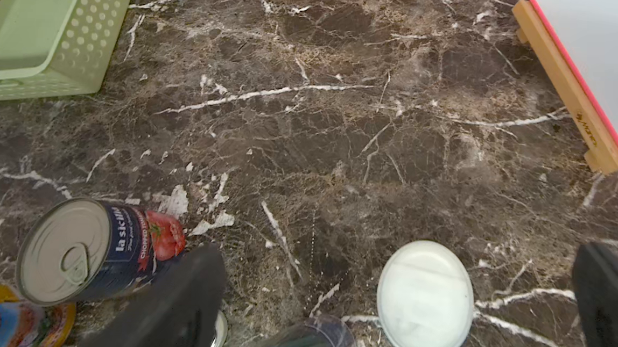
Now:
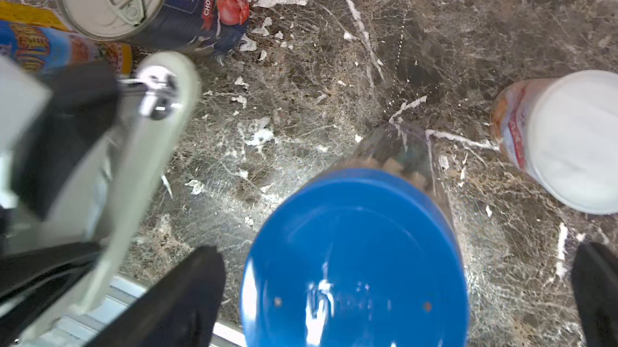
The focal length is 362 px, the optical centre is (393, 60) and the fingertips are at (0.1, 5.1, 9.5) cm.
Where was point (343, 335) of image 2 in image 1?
out of view
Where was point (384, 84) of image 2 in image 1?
[302, 281]
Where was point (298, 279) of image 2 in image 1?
out of view
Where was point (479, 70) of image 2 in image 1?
[378, 249]
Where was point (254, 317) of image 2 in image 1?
out of view
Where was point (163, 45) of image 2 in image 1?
[104, 294]
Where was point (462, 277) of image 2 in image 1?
out of view
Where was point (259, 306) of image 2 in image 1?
out of view
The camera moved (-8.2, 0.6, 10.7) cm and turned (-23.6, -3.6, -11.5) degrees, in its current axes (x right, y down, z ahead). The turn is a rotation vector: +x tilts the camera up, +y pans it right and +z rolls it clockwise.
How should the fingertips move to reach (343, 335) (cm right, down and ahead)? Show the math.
Same point in image 1: out of view, so can't triangulate
Depth by eye ≈ 10.7 cm
Right of the camera ≈ -1.5 cm
Down from the camera ≈ 7.6 cm
From the fingertips = (right, down, depth) - fingertips = (-1.5, 7.6, 10.7) - (0.1, 5.1, 9.5) = (-1.6, 2.5, 1.2) cm
If I closed now, would that point be between the fingertips? no
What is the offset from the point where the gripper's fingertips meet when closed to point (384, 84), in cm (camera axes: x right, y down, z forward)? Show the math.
Same point in image 1: (302, 281)
Lens distortion: small
Without the rotation = (302, 281) rotated by (23.6, 3.6, 11.5) degrees = (314, 92)
Shift in x = 314 - 384 = -70 px
Pixels from centre = 314 - 393 = -79 px
Depth = (focal length * move right - pixels from centre * move ahead) / shift = (362 * (-8.2) - (-79) * 10.7) / (-70) = (-2968.4 - (-845.3)) / (-70) = -2123.1 / (-70) = 30.3 cm
Right of the camera = (x - centre x) * depth / focal length = (384 - 393) * 30.3 / 362 = -0.8 cm
Down from the camera = (y - centre y) * depth / focal length = (84 - 60) * 30.3 / 362 = 2.0 cm
From the fingertips = (right, down, depth) - fingertips = (-0.8, 2.0, 30.3) - (0.1, 5.1, 9.5) = (-0.9, -3.1, 20.8) cm
If I closed now, would that point be between the fingertips? no
